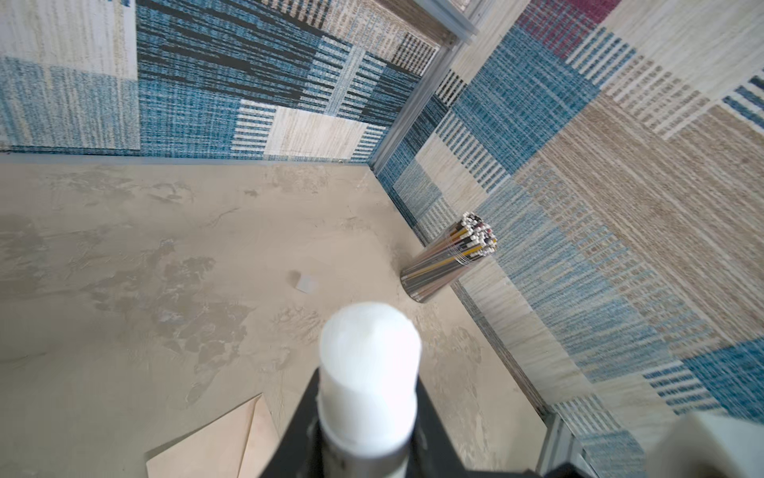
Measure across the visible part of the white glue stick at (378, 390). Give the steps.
Actual size ≈ 2.3 cm
Edge pixels: (319, 388), (415, 392)
Size in the image = sqrt((415 - 319)^2 + (392 - 388)^2) = 96 px
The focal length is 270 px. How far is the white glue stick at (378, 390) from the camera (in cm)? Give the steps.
Distance = focal length * actual size / size in the image = 270 * 2.3 / 96 = 6.5 cm
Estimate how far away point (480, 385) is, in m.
0.515
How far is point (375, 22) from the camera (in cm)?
50.2
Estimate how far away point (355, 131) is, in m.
0.692
